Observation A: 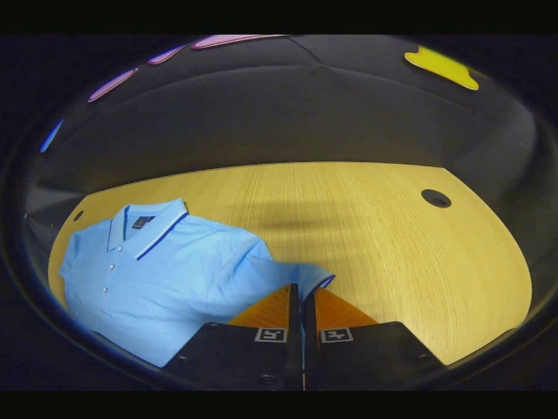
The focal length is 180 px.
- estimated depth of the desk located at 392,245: 158 millimeters.
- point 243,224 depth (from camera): 224 millimeters.
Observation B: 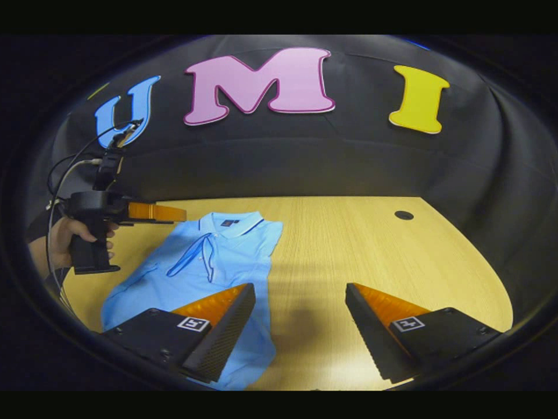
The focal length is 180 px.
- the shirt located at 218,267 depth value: 307 millimeters.
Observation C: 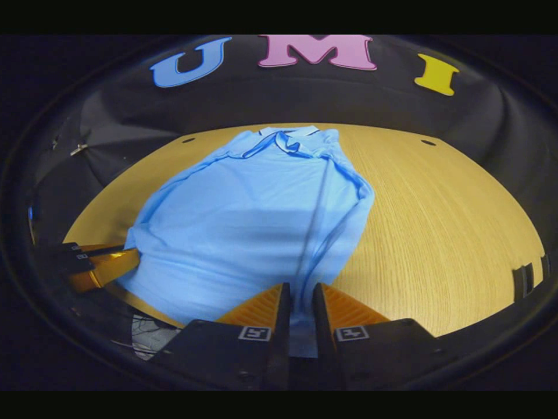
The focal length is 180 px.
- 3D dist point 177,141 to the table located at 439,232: 995 millimeters.
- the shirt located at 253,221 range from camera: 226 millimeters.
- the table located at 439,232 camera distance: 160 millimeters.
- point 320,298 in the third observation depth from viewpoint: 109 millimeters.
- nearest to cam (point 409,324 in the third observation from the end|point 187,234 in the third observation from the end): Point 409,324 in the third observation from the end.
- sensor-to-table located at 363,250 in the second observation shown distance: 315 millimeters.
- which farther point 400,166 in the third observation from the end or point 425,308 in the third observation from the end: Point 400,166 in the third observation from the end.
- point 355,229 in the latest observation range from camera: 190 millimeters.
